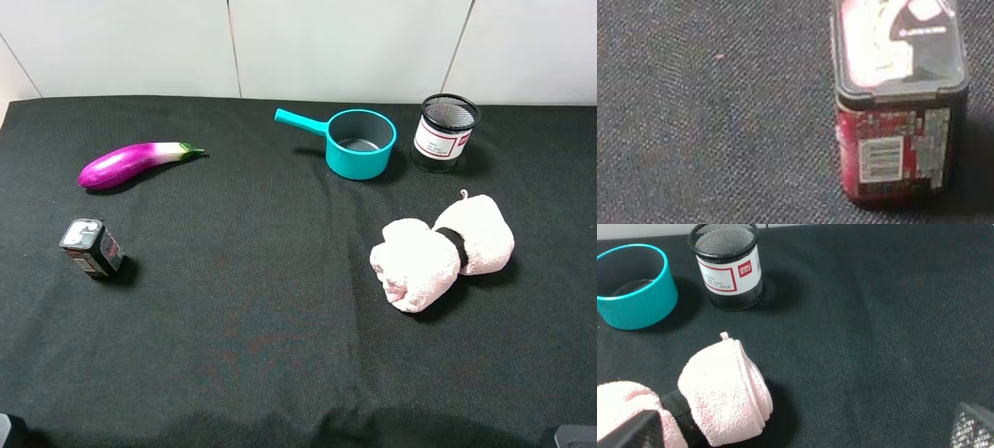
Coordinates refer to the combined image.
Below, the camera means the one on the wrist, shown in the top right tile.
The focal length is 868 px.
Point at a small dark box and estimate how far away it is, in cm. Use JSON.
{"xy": [899, 89], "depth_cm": 27.2}
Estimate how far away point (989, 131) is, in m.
0.343
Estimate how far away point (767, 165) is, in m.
0.341
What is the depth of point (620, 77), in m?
0.364
